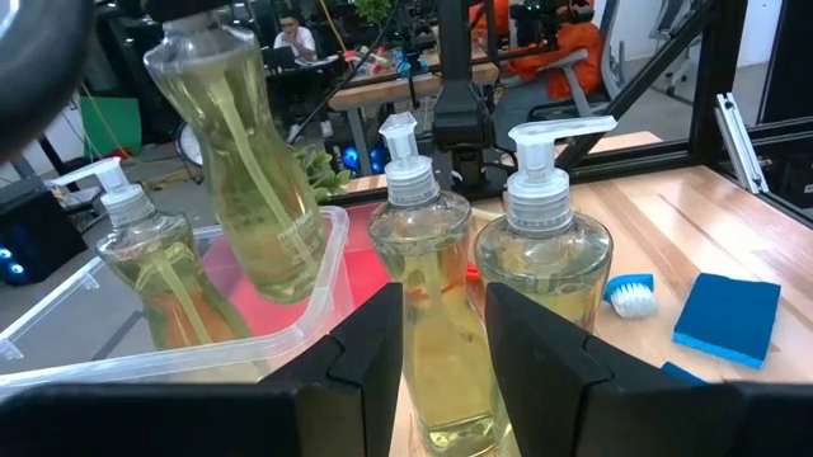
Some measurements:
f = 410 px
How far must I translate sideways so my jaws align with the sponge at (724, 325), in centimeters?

Right 25.8 cm.

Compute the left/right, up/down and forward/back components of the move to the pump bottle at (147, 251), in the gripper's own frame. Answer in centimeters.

Left 18.3 cm; down 4.8 cm; forward 15.1 cm.

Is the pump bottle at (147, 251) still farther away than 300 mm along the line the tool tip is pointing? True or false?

False.

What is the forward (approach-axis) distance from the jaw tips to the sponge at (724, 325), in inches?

Approximately 8.0 in.

